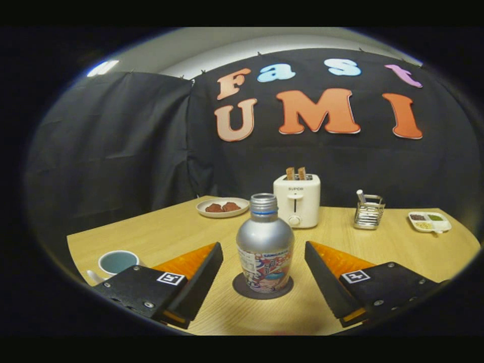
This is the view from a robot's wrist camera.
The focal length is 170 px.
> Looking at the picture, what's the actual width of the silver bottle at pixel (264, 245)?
71 millimeters
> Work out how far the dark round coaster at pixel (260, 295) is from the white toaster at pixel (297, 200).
313 millimeters
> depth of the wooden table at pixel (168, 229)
470 millimeters
